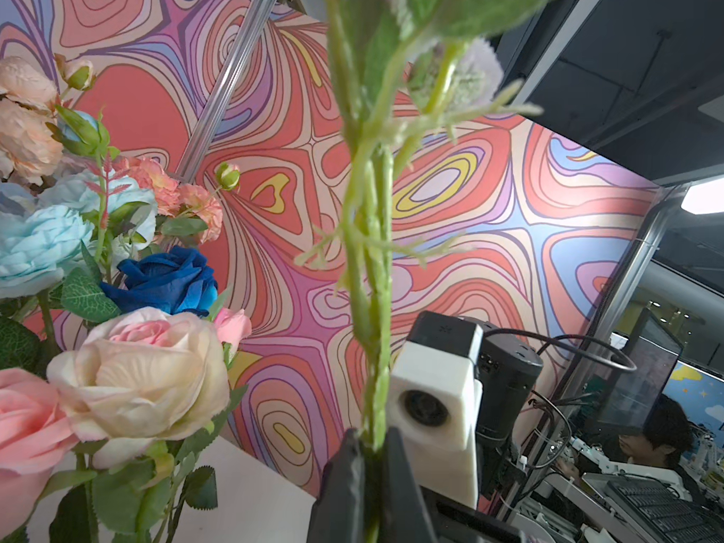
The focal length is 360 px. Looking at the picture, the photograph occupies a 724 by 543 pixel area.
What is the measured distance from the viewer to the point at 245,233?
0.887m

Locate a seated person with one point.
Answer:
[654, 442]

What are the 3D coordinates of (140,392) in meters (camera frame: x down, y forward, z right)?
(0.049, 0.161, -0.097)

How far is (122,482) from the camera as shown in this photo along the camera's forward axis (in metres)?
0.185

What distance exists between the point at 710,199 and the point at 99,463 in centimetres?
89.0

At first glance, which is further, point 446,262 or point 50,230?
point 446,262

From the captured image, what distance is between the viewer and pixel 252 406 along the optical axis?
2.975 ft

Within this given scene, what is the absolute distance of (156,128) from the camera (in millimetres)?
765

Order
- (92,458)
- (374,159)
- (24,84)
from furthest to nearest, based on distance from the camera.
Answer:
(24,84)
(92,458)
(374,159)

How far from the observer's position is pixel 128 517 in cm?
18.9

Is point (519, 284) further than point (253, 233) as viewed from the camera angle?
No

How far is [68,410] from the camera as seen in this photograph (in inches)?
5.88

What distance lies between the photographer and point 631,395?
721mm

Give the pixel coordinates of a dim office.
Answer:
(715, 276)

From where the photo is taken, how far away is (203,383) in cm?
18.2

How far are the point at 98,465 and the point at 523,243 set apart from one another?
2.657ft

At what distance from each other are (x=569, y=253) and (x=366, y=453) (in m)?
0.843

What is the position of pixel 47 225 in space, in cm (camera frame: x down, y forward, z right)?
(-2.5, 20.6, -18.0)

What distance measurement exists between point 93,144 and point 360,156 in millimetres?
260
